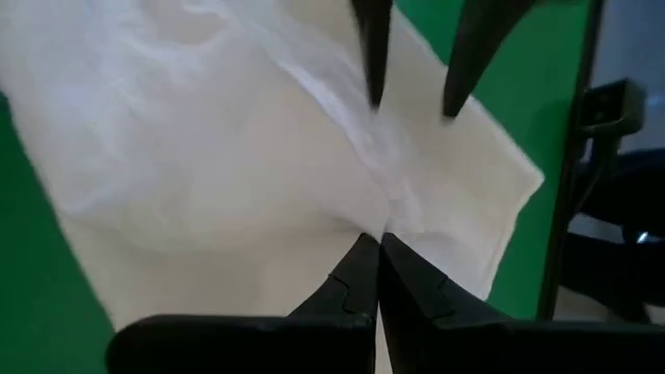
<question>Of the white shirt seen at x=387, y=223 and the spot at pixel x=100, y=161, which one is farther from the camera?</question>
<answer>white shirt seen at x=387, y=223</answer>
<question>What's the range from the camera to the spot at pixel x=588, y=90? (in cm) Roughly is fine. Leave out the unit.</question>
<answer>34</answer>
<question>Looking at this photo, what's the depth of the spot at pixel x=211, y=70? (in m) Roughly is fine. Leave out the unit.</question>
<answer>0.25</answer>
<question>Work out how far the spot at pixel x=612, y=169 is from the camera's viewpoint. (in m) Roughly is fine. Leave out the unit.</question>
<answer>0.32</answer>
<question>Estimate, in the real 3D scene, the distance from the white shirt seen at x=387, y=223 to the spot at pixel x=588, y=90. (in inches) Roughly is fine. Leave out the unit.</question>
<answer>10</answer>
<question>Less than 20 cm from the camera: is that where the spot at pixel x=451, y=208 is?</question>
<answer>no</answer>
